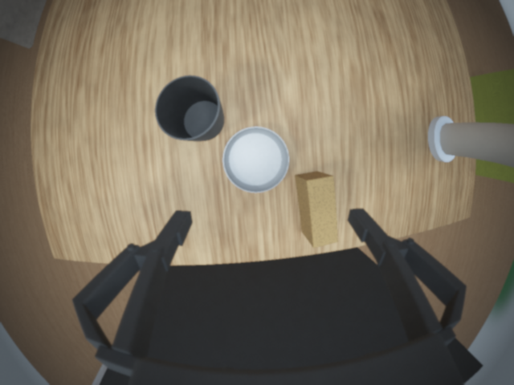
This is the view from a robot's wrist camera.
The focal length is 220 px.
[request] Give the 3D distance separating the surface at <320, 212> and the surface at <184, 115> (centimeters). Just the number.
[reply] 21.8
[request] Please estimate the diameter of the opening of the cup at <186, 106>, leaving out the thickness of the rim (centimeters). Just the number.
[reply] 6.0
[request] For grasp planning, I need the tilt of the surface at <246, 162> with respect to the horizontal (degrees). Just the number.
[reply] 0
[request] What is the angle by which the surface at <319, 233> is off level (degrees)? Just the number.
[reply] 0
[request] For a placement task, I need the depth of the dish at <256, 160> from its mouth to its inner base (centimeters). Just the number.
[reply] 1.6
